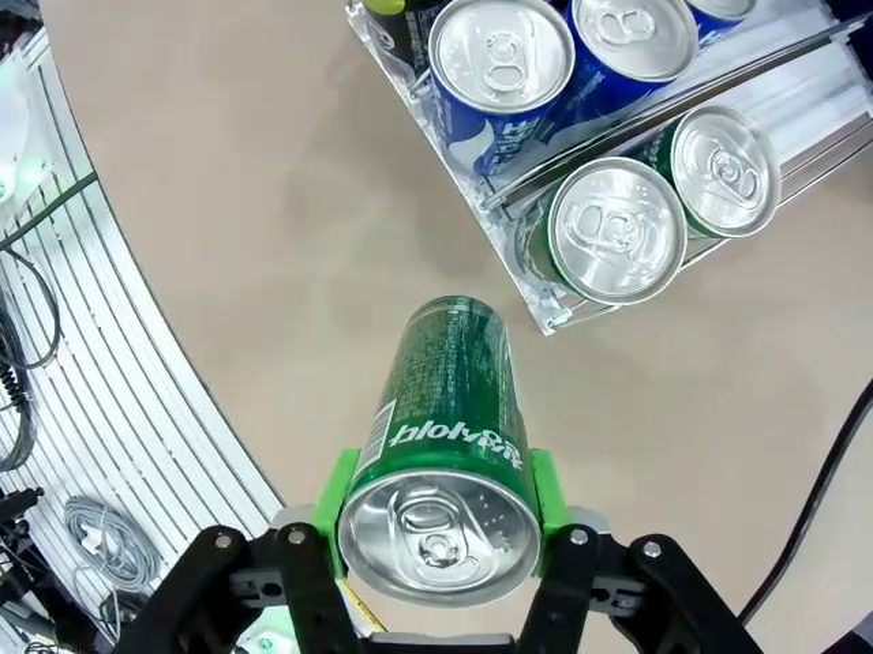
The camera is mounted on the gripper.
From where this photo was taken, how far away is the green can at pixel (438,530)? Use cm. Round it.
11
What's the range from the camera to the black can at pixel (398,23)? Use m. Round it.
0.19
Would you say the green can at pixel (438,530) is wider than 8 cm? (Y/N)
N.
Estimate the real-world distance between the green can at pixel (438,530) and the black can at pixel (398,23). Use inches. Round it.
8
